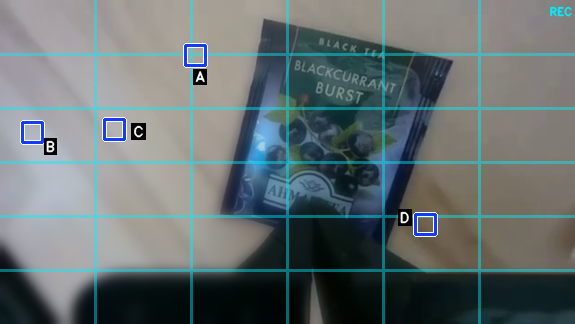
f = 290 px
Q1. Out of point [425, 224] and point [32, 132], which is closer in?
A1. point [425, 224]

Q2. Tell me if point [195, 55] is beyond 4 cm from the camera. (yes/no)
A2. yes

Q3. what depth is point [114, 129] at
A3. 11.2 cm

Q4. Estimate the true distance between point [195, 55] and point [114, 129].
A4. 4.3 cm

